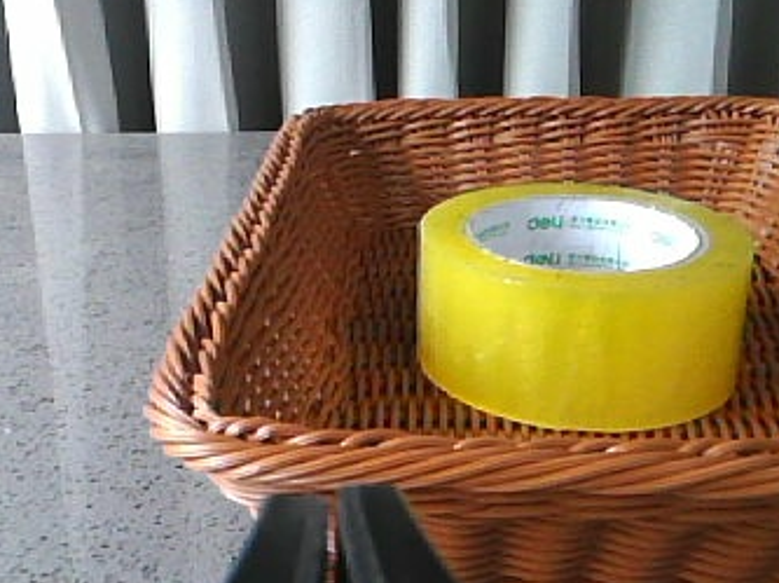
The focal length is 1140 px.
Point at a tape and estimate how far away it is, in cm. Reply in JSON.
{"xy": [583, 307], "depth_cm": 34.6}
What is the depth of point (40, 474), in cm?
37.0
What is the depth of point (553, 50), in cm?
75.4
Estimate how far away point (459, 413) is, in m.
0.39
